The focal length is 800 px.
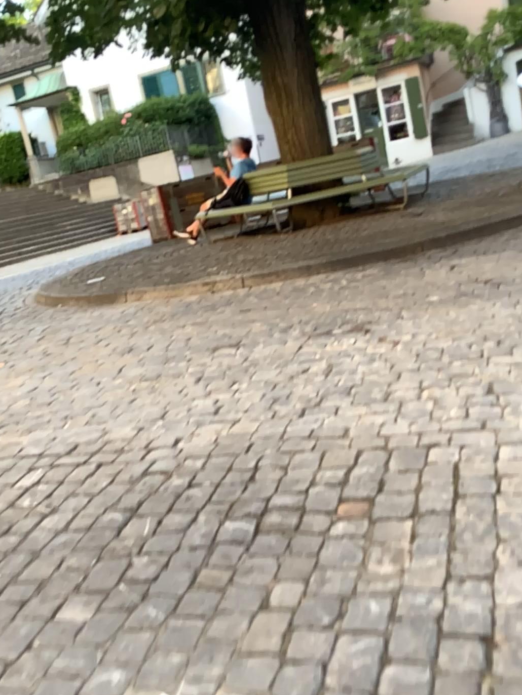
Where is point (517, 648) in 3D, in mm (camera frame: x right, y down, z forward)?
(593, 695, 1854)

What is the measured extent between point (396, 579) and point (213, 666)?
56 cm

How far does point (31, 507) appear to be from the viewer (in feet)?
10.2

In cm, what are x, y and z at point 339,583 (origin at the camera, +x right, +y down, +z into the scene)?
(22, 66, 224)

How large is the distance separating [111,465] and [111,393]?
3.58 ft

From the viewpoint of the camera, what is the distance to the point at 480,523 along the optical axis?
7.92 feet

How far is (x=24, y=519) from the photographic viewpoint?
3018 millimetres

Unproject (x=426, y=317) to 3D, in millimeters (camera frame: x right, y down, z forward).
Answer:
(970, -173, 4682)

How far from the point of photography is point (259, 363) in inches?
174

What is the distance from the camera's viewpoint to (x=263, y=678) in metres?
1.90

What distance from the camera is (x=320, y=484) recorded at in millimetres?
2871

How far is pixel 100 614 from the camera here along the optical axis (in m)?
2.29

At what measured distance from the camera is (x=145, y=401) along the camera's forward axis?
4.17 metres

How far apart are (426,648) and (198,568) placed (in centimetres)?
80

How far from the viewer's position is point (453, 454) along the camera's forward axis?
9.53 ft
